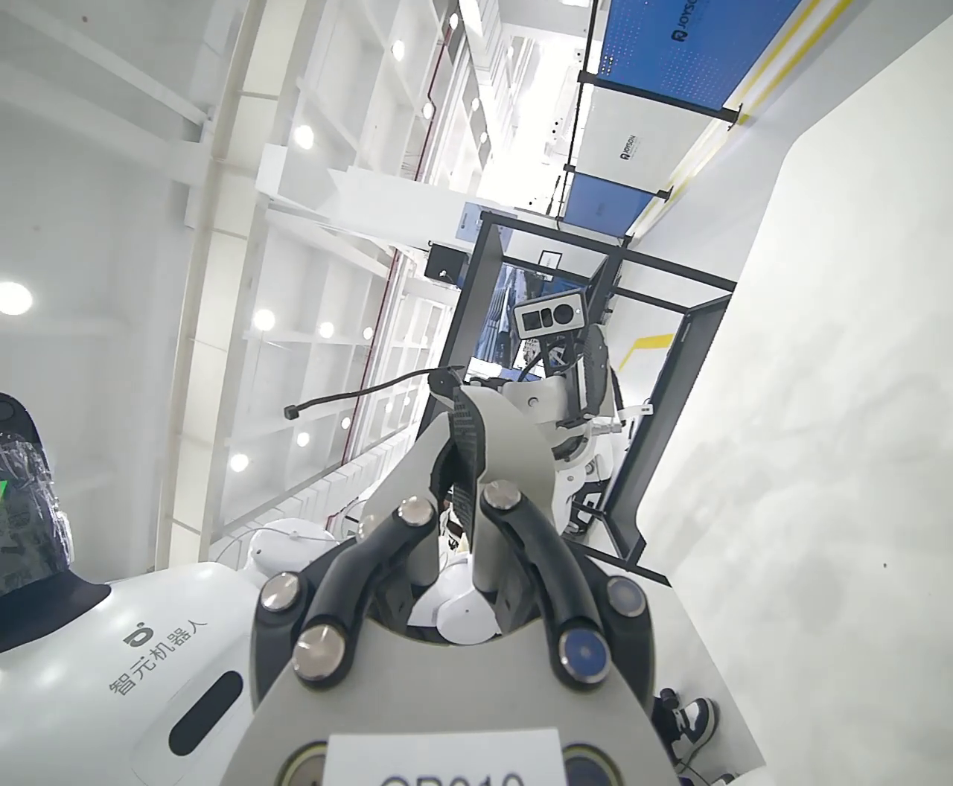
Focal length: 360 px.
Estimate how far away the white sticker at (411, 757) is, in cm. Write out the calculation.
Physical size ≈ 3.1 cm
Edge pixels: (327, 757), (561, 757)
Size in the image = 561 − 327 = 234 px
Depth = focal length × physical size ÷ size in the image = 360 × 3.1 ÷ 234 = 4.8 cm
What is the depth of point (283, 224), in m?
3.17
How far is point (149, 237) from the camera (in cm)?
260.7
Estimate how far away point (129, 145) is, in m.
2.29
